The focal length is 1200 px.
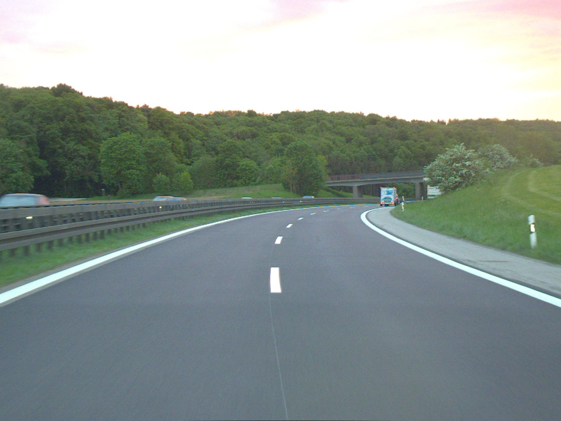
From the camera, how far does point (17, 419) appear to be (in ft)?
26.3

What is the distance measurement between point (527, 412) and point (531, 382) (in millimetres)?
1391

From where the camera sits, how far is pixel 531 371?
10.5 meters

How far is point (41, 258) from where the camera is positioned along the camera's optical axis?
24.2 meters

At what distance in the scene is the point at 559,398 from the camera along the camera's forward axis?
29.7 ft

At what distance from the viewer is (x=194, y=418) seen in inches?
321

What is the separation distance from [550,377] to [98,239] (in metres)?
24.2

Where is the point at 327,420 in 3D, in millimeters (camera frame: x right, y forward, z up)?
(316, 8106, -1406)

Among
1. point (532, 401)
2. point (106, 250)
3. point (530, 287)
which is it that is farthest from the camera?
point (106, 250)

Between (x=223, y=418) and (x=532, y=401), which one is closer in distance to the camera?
(x=223, y=418)

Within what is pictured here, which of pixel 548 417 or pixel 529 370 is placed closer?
pixel 548 417

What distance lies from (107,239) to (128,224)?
214 cm

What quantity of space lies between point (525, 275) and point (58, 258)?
9357 millimetres

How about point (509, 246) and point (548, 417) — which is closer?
point (548, 417)

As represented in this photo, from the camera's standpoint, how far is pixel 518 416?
838 cm

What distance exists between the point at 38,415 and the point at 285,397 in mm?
1908

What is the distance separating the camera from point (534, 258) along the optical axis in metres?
28.1

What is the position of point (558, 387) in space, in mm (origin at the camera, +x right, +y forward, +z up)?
(2210, 9557, -1400)

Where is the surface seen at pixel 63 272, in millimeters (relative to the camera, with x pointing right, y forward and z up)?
(-4043, 22365, -1137)

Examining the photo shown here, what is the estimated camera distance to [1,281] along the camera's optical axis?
18.8 metres

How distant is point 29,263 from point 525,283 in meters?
9.14

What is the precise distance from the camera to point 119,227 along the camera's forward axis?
1347 inches

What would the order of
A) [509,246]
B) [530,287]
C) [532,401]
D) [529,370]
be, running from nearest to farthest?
[532,401], [529,370], [530,287], [509,246]
